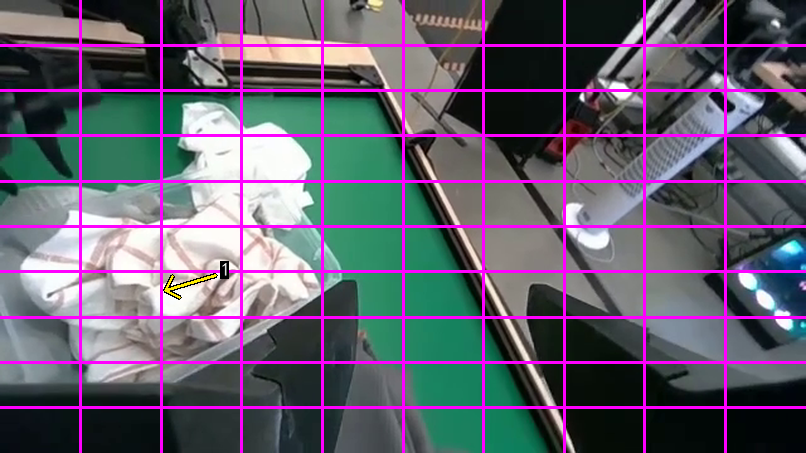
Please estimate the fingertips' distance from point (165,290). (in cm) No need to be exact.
Estimated at 33 cm.
